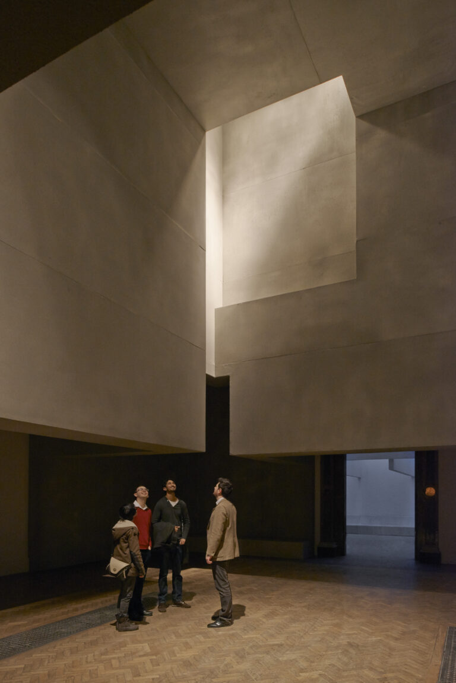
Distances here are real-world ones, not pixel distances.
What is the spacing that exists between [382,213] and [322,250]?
4.48ft

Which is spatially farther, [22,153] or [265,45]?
[265,45]

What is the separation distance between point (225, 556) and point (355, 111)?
703cm

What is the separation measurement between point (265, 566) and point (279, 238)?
6.38 meters

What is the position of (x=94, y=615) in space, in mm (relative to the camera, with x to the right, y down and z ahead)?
(-1602, 3282, 6543)

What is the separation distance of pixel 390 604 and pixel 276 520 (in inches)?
228

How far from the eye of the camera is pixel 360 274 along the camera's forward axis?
8.30 meters

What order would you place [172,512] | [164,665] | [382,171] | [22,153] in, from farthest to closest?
[382,171]
[172,512]
[22,153]
[164,665]

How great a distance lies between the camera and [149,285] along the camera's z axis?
7641 mm

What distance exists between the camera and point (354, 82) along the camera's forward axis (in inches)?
329

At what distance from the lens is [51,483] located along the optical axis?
1080cm

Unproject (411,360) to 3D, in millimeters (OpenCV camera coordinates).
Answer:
(2573, 266, 7656)

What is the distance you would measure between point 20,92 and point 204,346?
4.60 m

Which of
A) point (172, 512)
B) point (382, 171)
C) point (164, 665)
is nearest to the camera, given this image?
point (164, 665)

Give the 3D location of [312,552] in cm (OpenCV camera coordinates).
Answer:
(194, 484, 1252)

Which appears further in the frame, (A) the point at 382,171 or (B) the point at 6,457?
(B) the point at 6,457

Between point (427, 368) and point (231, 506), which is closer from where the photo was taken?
point (231, 506)

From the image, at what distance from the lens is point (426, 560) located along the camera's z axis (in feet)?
38.3

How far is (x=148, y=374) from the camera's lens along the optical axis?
7480mm

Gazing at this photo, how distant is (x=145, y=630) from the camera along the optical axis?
19.0 ft

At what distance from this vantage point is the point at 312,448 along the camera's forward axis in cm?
828

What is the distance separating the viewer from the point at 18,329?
5.38m

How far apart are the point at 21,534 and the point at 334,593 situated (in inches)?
226
